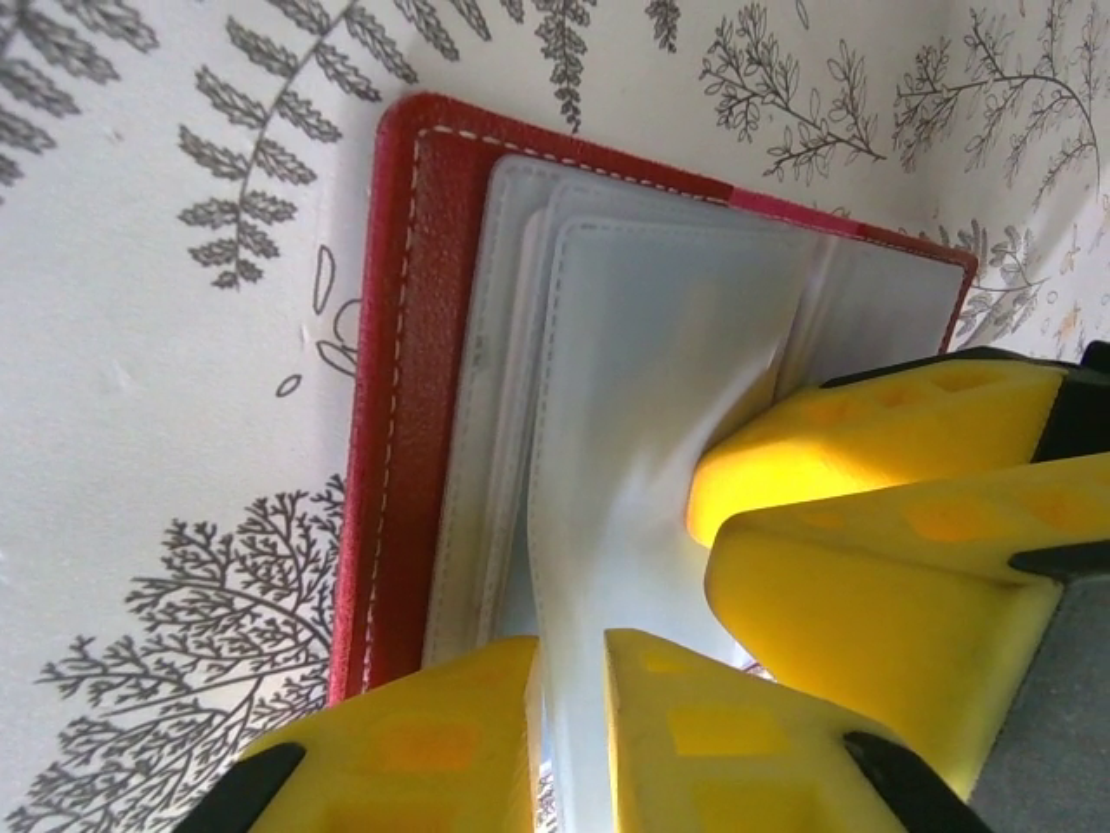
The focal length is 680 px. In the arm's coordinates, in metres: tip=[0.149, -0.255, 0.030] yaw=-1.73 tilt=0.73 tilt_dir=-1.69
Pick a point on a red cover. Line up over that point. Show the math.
Red cover: at (403, 347)
Where the gripper would land: (514, 616)
Error right in the image ≈ -0.012 m
Error up in the image ≈ 0.046 m
Image right, in the arm's axes = (cos(yaw), sin(yaw)) = (cos(-1.73), sin(-1.73)) = (-0.159, -0.987)
Image up, in the arm's axes = (-sin(yaw), cos(yaw)) = (0.987, -0.159)
Move = error right * image right + error up * image up = -0.012 * (-0.159, -0.987) + 0.046 * (0.987, -0.159) = (0.047, 0.005) m
Target = tip + move = (0.149, -0.255) + (0.047, 0.005) = (0.196, -0.250) m
Distance to move = sqrt(0.047^2 + 0.005^2) = 0.047 m
Lined up to begin with (within 0.02 m)? 0.047 >= 0.02, so no
